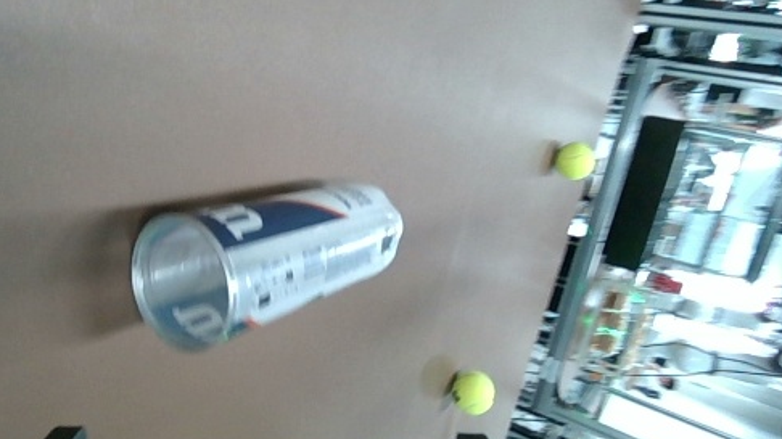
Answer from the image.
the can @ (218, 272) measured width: 7.1 centimeters
